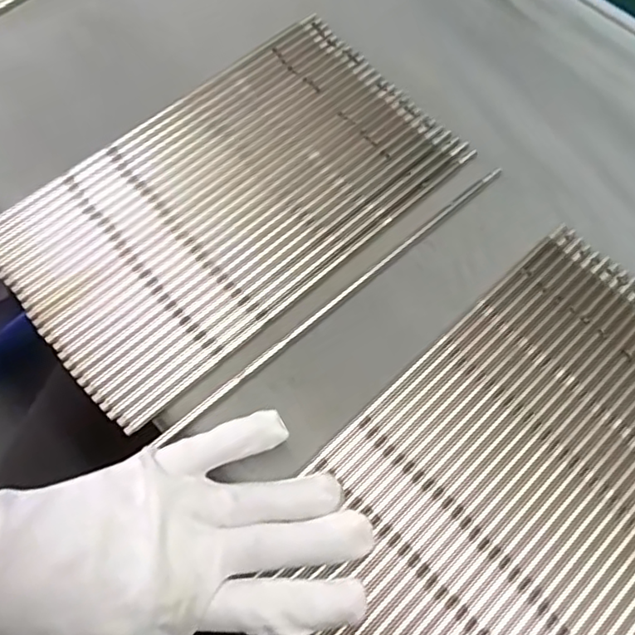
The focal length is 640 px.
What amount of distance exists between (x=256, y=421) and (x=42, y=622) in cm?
11.7

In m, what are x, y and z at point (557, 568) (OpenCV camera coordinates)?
(0.110, 0.115, 0.295)

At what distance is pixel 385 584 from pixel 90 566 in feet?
0.420

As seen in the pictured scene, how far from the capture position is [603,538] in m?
0.301

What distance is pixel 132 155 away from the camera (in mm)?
380

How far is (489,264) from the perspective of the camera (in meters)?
0.358

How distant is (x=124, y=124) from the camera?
0.388m

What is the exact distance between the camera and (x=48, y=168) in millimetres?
375

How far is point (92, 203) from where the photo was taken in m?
0.367

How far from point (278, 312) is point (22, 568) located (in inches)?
6.53

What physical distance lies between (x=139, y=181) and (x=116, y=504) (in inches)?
7.40

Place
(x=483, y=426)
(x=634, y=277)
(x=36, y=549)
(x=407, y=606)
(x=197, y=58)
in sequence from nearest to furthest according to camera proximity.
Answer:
1. (x=36, y=549)
2. (x=407, y=606)
3. (x=483, y=426)
4. (x=634, y=277)
5. (x=197, y=58)

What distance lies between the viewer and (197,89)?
39.8 cm

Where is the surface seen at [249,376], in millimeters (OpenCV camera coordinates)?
(-35, 30, 332)

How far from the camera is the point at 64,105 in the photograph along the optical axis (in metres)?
0.392

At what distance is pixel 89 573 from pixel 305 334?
15.1 cm

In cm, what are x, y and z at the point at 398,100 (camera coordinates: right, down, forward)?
(5.1, -13.6, 40.1)

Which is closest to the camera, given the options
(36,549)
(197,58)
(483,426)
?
(36,549)

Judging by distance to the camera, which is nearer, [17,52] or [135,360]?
[135,360]

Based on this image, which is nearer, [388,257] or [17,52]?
[388,257]

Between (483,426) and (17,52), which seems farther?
(17,52)

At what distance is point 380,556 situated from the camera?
0.976ft

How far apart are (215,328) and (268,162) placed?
0.109 metres
